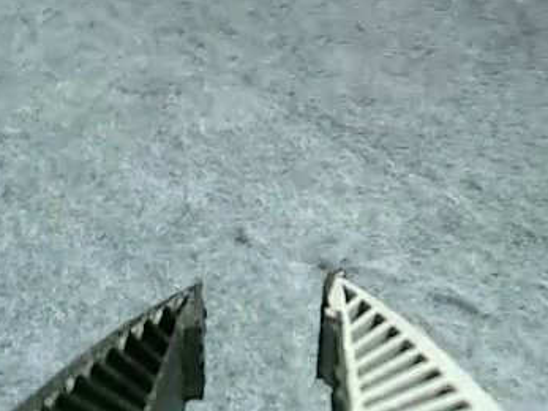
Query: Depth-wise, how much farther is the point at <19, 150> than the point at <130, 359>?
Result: 4.7 inches
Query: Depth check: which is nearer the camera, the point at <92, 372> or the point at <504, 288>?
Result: the point at <92, 372>
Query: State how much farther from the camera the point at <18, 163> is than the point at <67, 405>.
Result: 5.0 inches
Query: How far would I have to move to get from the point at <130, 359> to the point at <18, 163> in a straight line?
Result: 5.4 inches
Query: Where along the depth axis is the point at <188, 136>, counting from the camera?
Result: 9.2 inches
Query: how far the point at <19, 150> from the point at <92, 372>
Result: 5.5 inches
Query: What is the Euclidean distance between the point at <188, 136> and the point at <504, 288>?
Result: 4.3 inches
